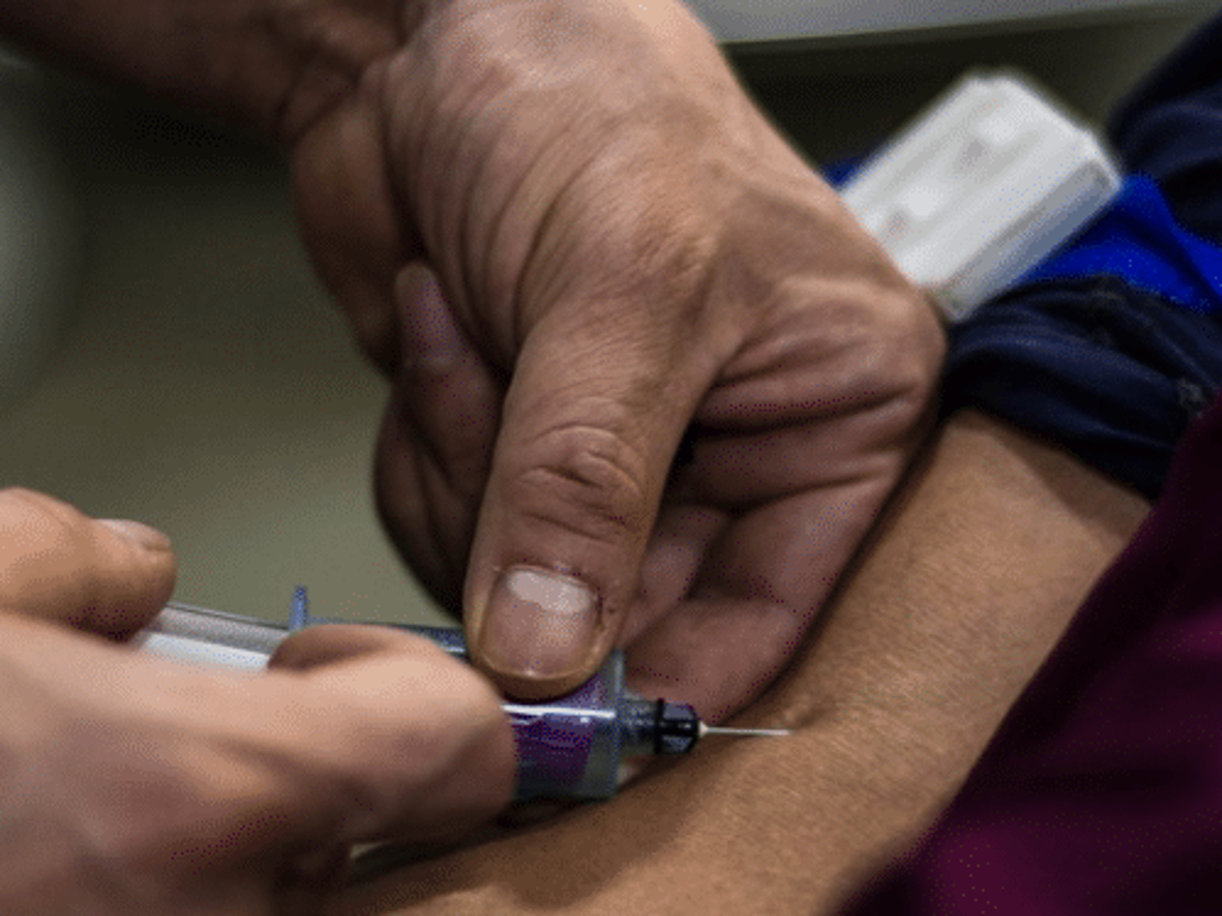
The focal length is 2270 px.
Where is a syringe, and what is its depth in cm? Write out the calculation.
Position in the image: (537, 731)
Edge pixels: (153, 625), (784, 731)
Apparent size = √((784 - 153)² + (731 - 625)²) = 640 px
Actual size ≈ 9.8 cm
Depth = focal length × actual size / apparent size = 2270 × 9.8 / 640 = 34.8 cm
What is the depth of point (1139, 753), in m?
0.26
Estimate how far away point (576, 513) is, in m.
0.36
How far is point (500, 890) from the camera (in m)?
0.34
